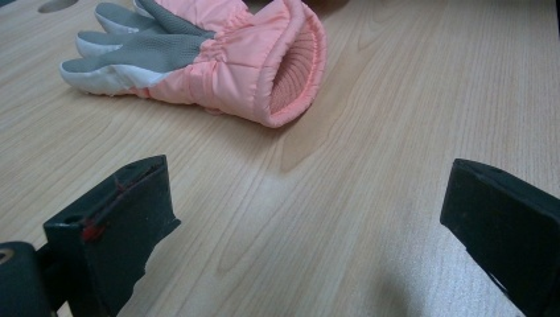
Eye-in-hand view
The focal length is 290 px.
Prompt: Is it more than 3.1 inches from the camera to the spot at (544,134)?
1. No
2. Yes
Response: 2.

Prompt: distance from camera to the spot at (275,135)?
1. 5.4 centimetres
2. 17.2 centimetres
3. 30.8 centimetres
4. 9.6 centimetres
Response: 2.

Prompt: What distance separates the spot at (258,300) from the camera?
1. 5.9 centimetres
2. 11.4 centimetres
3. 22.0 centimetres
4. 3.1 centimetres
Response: 2.

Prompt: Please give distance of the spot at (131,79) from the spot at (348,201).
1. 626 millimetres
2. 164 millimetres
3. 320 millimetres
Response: 2.

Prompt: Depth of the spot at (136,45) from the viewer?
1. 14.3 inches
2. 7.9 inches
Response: 2.

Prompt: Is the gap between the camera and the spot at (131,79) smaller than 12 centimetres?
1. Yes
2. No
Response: 2.

